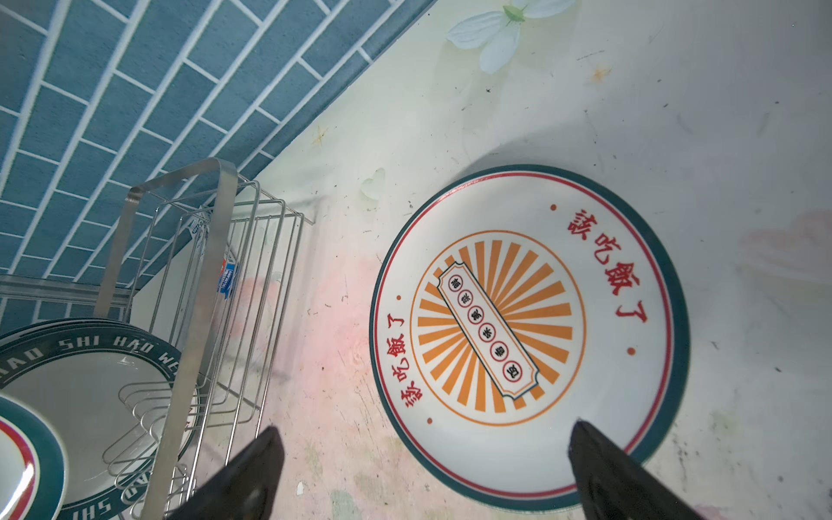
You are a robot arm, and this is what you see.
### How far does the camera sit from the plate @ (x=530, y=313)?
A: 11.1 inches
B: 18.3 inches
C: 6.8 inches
C

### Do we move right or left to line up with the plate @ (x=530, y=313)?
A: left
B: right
B

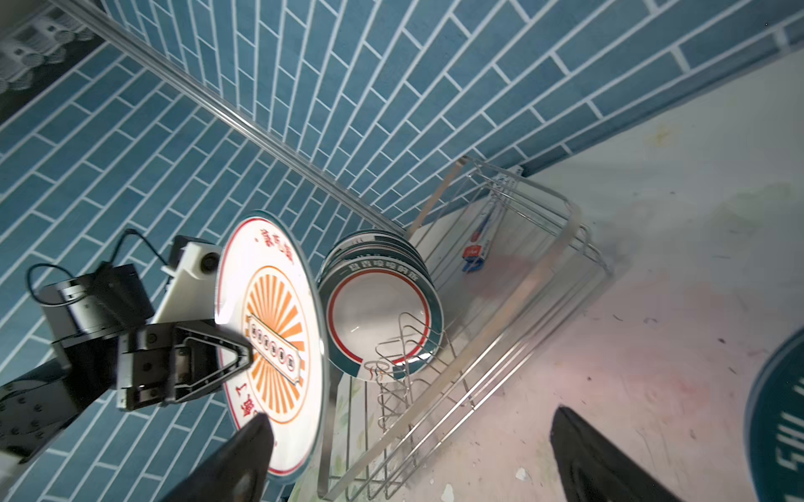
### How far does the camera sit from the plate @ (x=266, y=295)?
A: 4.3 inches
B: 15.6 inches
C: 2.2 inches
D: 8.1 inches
D

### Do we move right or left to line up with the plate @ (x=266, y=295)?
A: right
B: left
B

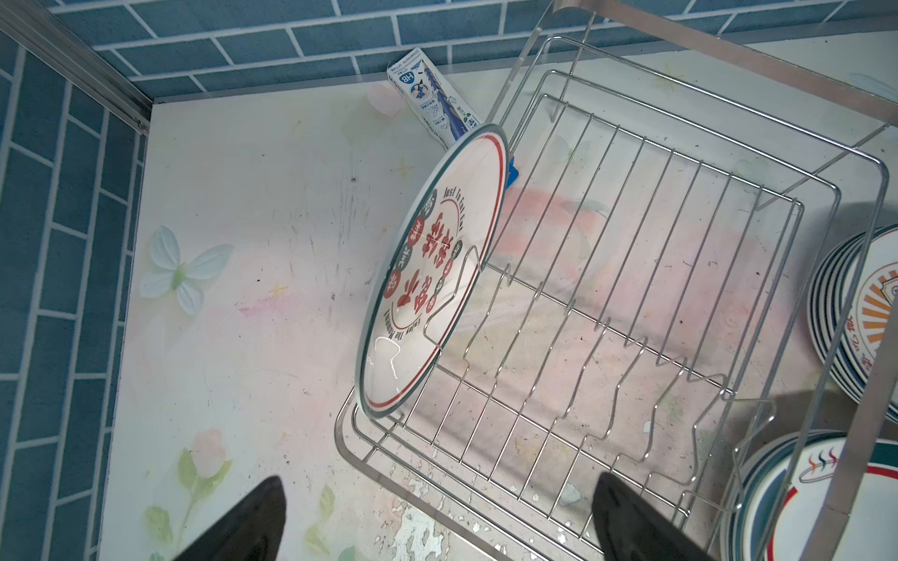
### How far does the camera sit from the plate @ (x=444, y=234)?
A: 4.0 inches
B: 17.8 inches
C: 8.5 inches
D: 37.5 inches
C

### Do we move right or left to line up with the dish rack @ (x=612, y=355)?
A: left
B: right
B

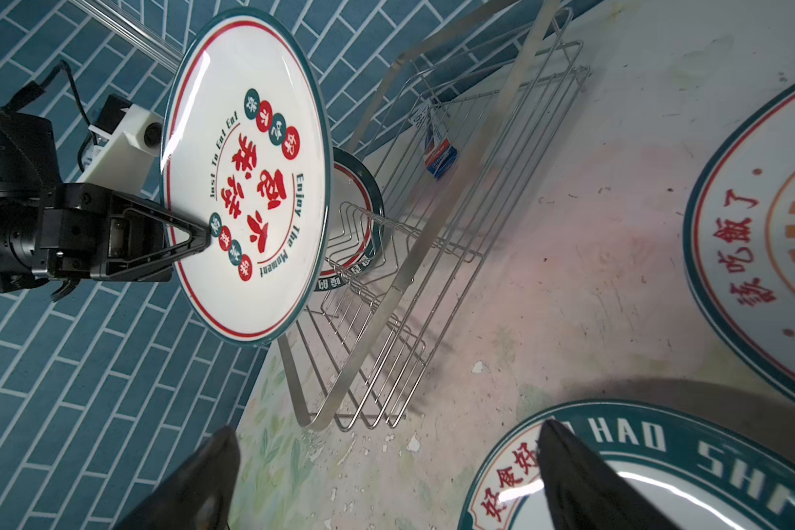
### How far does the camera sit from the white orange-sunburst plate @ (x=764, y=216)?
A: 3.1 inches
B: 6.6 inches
B

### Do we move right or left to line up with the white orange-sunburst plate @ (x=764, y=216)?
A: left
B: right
B

